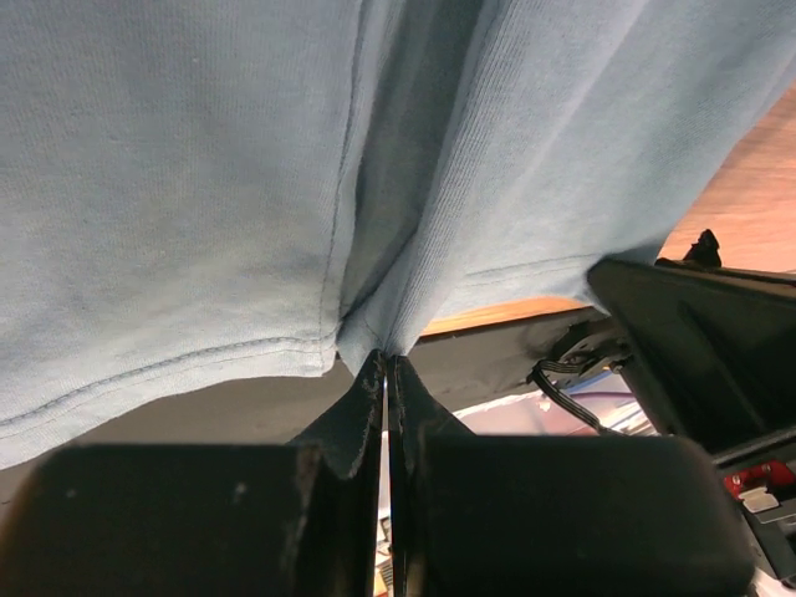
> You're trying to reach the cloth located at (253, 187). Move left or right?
Left.
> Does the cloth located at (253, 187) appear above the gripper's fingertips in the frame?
Yes.
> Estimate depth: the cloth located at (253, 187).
103 mm.
